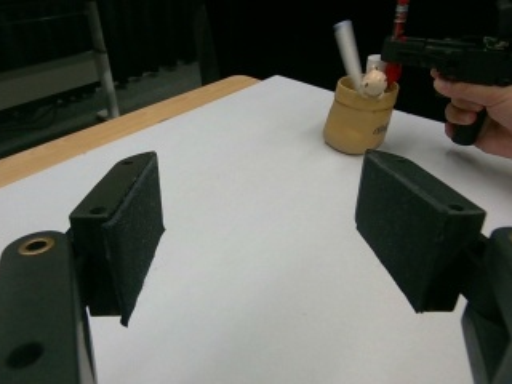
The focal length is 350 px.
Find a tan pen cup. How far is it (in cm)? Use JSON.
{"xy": [357, 119], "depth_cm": 40.6}
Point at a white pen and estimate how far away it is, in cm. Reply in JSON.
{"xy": [343, 31], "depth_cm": 40.1}
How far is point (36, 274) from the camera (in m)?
0.063
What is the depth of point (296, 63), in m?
1.229
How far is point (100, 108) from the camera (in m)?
2.142
